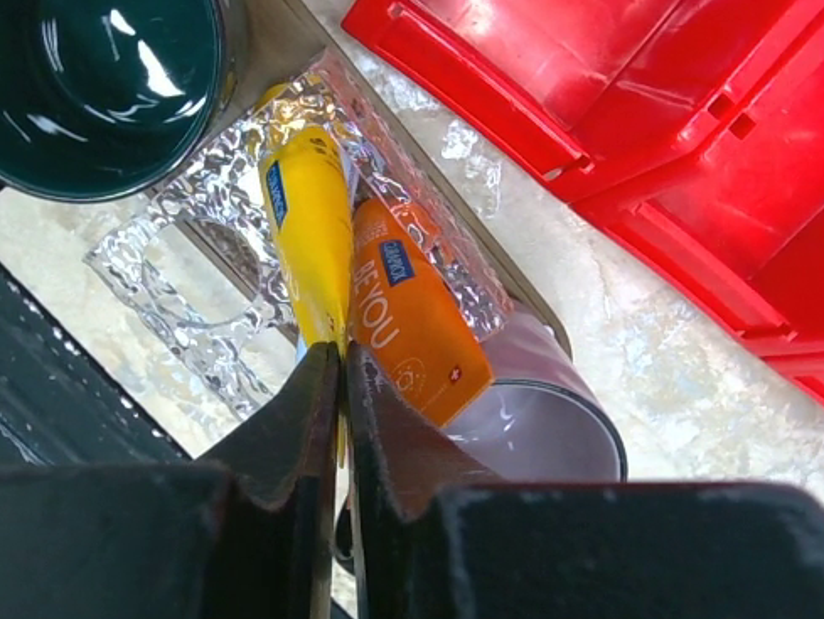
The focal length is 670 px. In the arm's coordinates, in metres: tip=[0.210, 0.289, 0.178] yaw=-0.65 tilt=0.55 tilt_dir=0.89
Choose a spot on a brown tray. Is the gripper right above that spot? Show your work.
Brown tray: at (287, 37)
Going straight down, the gripper lands at: (338, 201)
Offset right in the picture: about -0.020 m
Offset up in the picture: about 0.070 m
Picture right, in the arm's axes = (cos(yaw), sin(yaw)) = (cos(-0.65), sin(-0.65)) = (0.796, -0.605)
Picture up, in the arm's axes = (-sin(yaw), cos(yaw)) = (0.605, 0.796)
Move = offset right * picture right + offset up * picture up = -0.020 * (0.796, -0.605) + 0.070 * (0.605, 0.796) = (0.026, 0.068) m
New position = tip + move = (0.210, 0.289) + (0.026, 0.068) = (0.236, 0.357) m
Distance to move = sqrt(0.026^2 + 0.068^2) = 0.073 m
Lined up (within 0.02 m)? 0.073 >= 0.02, so no
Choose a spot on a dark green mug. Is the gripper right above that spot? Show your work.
Dark green mug: at (69, 26)
Going straight down, the gripper lands at: (338, 201)
Offset right in the picture: about -0.101 m
Offset up in the picture: about 0.075 m
Picture right, in the arm's axes = (cos(yaw), sin(yaw)) = (cos(-0.65), sin(-0.65)) = (0.796, -0.605)
Picture up, in the arm's axes = (-sin(yaw), cos(yaw)) = (0.605, 0.796)
Move = offset right * picture right + offset up * picture up = -0.101 * (0.796, -0.605) + 0.075 * (0.605, 0.796) = (-0.035, 0.121) m
New position = tip + move = (0.210, 0.289) + (-0.035, 0.121) = (0.175, 0.410) m
Distance to move = sqrt((-0.035)^2 + 0.121^2) = 0.126 m
Lined up (within 0.02 m)? 0.126 >= 0.02, so no
